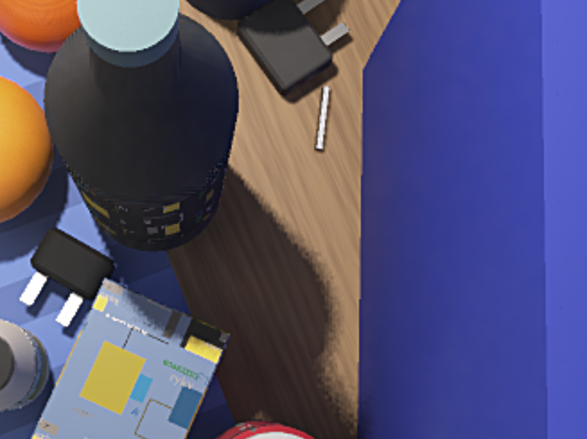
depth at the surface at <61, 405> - 54cm
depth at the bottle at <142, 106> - 40cm
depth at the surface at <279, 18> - 63cm
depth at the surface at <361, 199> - 64cm
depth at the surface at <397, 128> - 54cm
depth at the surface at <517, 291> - 34cm
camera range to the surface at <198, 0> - 63cm
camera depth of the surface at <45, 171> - 59cm
